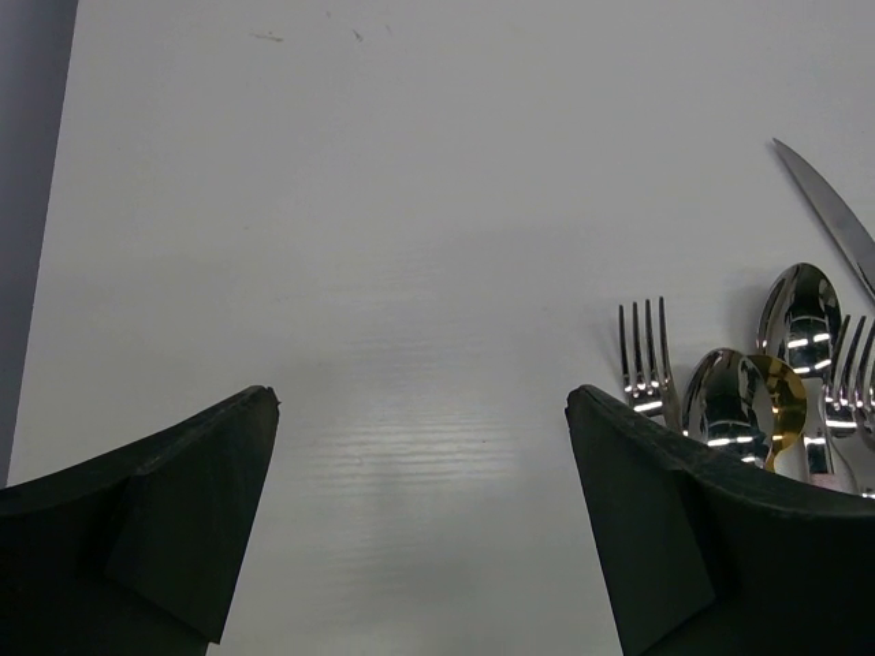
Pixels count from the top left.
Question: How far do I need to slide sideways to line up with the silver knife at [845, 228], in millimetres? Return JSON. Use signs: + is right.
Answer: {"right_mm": 216}

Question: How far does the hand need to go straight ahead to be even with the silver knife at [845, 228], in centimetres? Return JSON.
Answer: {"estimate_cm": 13.3}

